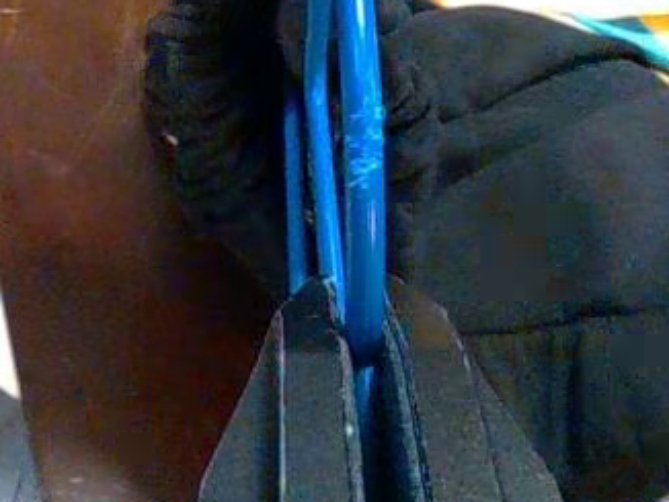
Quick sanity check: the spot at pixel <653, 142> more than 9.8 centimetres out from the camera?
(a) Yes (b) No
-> a
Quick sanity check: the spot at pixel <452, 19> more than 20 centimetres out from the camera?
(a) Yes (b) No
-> a
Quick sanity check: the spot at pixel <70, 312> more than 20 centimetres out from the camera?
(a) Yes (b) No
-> a
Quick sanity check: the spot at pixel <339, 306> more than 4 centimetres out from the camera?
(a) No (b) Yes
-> b
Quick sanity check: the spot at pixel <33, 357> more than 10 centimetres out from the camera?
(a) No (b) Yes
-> b
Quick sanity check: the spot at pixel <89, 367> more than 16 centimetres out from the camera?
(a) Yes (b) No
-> a
